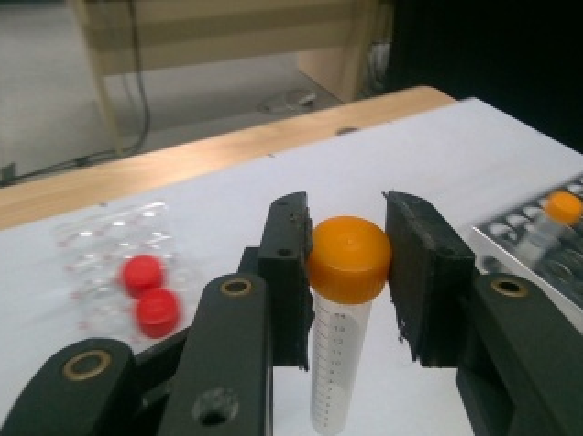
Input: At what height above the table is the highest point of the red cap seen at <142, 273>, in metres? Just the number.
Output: 0.127
